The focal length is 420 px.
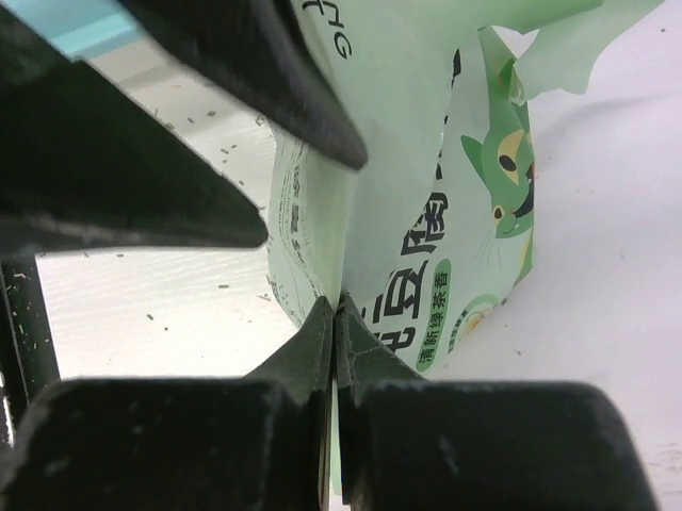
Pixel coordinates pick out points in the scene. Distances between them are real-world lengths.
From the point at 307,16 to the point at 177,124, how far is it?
255mm

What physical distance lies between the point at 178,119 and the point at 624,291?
0.371 meters

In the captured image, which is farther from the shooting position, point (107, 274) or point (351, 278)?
point (107, 274)

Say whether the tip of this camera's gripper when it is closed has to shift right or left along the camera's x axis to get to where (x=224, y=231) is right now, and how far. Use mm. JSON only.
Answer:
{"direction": "left", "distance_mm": 26}

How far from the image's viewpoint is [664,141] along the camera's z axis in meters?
0.314

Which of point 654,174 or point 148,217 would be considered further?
point 654,174

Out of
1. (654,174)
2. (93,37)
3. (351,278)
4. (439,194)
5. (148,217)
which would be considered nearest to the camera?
(148,217)

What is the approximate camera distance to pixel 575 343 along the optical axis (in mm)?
317

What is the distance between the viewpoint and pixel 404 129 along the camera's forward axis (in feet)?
0.416

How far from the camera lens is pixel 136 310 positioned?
1.076ft

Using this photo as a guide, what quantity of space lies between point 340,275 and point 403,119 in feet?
0.167

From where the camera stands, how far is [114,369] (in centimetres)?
32.9

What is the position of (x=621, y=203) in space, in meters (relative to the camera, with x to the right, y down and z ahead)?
(0.215, -0.041, 0.316)

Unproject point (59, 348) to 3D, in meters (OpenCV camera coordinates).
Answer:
(-0.226, 0.074, 0.330)

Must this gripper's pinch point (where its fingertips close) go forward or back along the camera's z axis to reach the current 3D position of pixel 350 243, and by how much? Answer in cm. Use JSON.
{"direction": "back", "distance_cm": 2.2}

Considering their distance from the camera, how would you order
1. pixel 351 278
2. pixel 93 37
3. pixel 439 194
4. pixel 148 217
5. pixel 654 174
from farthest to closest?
1. pixel 654 174
2. pixel 93 37
3. pixel 439 194
4. pixel 351 278
5. pixel 148 217

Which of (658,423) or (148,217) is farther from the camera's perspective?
(658,423)

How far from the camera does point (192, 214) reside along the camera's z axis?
93mm

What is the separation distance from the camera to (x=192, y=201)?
0.096 metres

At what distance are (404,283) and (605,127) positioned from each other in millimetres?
260

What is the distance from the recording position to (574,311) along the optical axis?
31.7 cm

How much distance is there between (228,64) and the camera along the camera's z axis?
57 millimetres

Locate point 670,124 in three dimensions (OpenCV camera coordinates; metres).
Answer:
(0.252, -0.101, 0.314)

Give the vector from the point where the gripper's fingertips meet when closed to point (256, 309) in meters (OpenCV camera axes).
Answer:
(-0.064, 0.024, 0.175)

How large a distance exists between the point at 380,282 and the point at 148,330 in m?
0.250

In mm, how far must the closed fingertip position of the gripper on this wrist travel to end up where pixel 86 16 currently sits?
214

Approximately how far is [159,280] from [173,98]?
14.4 cm
